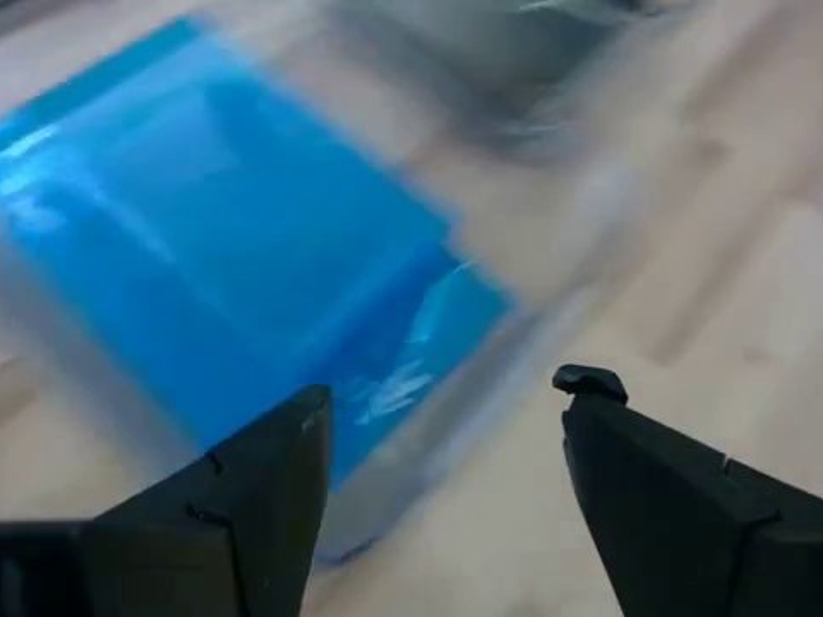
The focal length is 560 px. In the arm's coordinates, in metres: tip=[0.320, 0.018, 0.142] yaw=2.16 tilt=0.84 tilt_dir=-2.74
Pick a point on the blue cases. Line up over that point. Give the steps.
Blue cases: at (216, 257)
Where the gripper would land: (354, 512)
Error right in the picture: about -0.067 m
Error up in the picture: about 0.094 m
Picture right, in the arm's axes = (cos(yaw), sin(yaw)) = (cos(2.16), sin(2.16)) = (-0.556, 0.831)
Picture up, in the arm's axes = (-sin(yaw), cos(yaw)) = (-0.831, -0.556)
Move = error right * picture right + error up * picture up = -0.067 * (-0.556, 0.831) + 0.094 * (-0.831, -0.556) = (-0.041, -0.108) m
New position = tip + move = (0.320, 0.018) + (-0.041, -0.108) = (0.279, -0.090) m
Length of the move = sqrt((-0.041)^2 + (-0.108)^2) = 0.116 m
Lined up before the move (within 0.02 m)? 0.116 >= 0.02, so no
